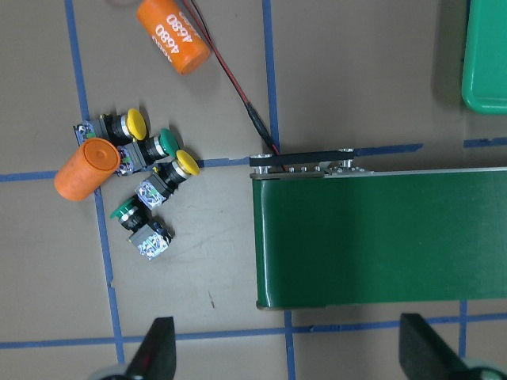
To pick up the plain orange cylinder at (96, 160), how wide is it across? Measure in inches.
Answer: Around 1.8 in, I'd say.
